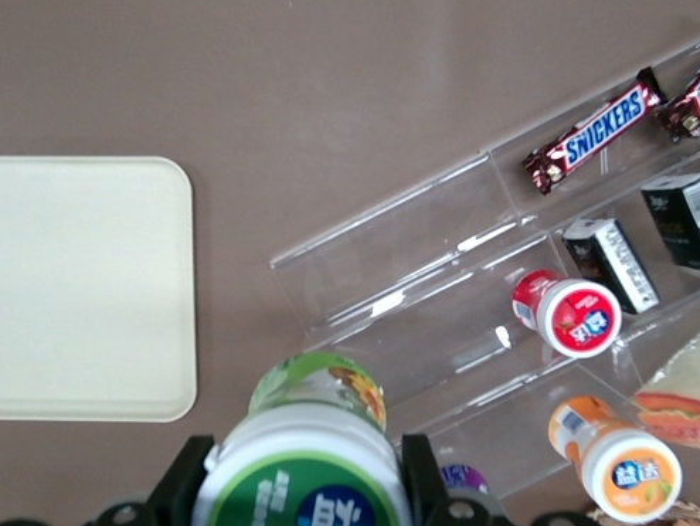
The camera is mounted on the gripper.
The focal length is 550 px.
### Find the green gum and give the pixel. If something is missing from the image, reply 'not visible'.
(301, 519)

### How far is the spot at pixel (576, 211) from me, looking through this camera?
About 540mm.

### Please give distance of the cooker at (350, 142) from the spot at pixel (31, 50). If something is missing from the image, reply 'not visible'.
not visible

